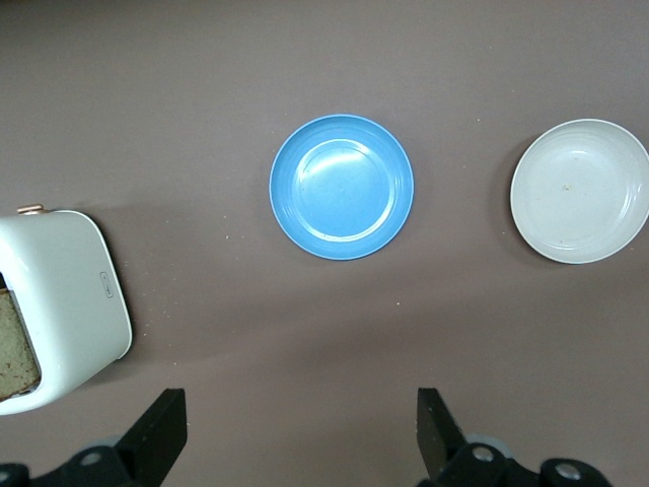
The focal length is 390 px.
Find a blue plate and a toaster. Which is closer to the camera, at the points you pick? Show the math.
Blue plate: at (341, 175), depth ≈ 55.7 cm
Toaster: at (57, 271), depth ≈ 45.9 cm
Compare the depths: 45.9 < 55.7
Closer to the camera: toaster
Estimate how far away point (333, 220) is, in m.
0.566
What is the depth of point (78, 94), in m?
0.552
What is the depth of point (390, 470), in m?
0.623
